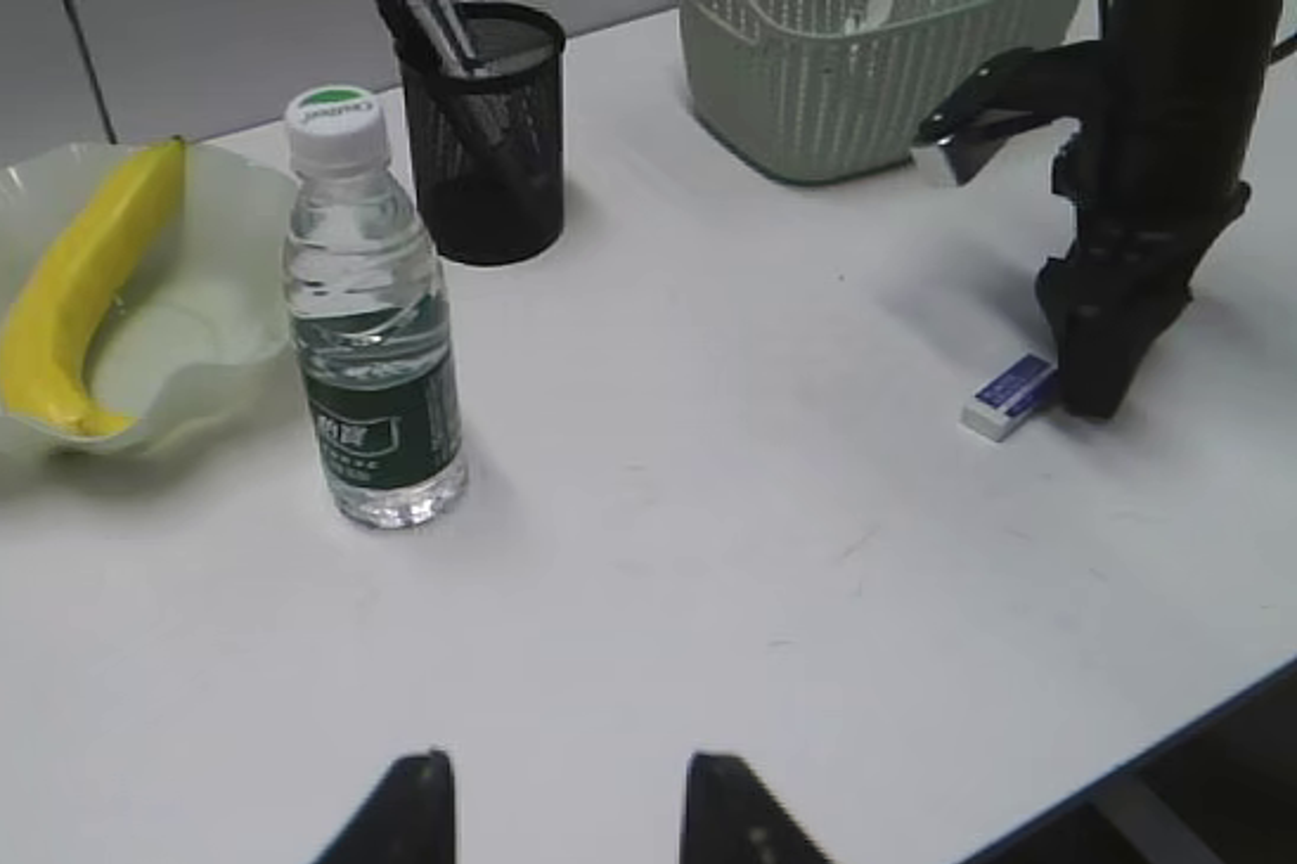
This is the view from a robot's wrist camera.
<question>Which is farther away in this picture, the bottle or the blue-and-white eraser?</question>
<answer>the blue-and-white eraser</answer>
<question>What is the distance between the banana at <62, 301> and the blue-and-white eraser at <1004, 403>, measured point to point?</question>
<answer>42.0 centimetres</answer>
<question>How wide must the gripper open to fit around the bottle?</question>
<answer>5.4 centimetres</answer>
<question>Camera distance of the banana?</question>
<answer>53.0 centimetres</answer>
